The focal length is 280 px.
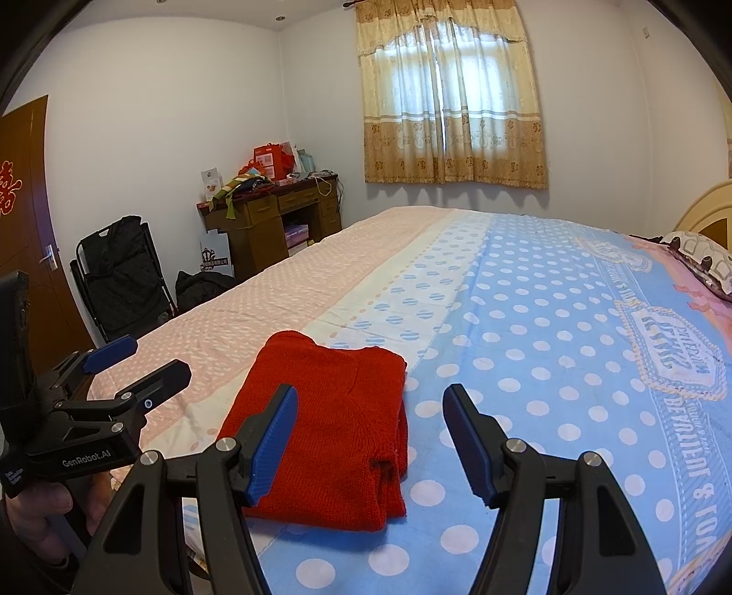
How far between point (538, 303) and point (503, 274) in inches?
5.63

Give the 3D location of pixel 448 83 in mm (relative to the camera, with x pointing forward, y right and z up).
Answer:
(1459, 580, 1675)

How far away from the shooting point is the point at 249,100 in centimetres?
171.9

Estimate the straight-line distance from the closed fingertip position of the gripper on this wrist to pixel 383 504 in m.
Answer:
0.119

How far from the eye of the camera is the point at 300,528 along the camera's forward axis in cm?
18.1

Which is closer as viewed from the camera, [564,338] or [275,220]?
[564,338]

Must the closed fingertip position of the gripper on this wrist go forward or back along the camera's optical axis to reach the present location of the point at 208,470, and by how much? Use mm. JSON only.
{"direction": "back", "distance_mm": 66}

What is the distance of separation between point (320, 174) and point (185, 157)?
1.116 metres

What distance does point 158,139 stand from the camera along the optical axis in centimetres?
121.2

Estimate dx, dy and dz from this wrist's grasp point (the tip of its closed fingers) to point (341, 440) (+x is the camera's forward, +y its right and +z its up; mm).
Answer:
(72, -22, -60)

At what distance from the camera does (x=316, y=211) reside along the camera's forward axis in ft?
7.050

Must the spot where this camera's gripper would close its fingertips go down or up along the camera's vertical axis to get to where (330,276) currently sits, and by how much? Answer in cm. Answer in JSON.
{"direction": "up", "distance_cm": 12.9}

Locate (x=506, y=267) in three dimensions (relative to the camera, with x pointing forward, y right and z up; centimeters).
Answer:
(62.4, 33.7, 11.6)

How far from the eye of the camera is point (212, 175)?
1.551 metres

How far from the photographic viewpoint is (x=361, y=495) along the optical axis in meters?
0.168

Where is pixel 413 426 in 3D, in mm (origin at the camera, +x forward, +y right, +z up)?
(276, 47, -116)

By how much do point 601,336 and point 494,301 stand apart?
221 mm

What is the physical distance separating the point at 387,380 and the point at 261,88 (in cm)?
276.3

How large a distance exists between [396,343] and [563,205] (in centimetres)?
199.2

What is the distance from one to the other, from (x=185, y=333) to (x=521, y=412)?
584mm

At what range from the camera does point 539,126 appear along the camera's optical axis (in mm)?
1342

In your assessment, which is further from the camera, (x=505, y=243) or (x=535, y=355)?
(x=505, y=243)

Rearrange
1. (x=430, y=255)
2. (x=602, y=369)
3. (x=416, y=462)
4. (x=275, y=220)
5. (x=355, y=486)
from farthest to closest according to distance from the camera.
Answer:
1. (x=275, y=220)
2. (x=430, y=255)
3. (x=602, y=369)
4. (x=416, y=462)
5. (x=355, y=486)

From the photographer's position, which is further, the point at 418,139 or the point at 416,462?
the point at 418,139

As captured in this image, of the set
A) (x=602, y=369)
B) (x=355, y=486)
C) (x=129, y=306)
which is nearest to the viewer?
(x=355, y=486)

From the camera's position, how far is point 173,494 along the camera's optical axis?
6.1 cm

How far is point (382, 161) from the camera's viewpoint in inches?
78.82
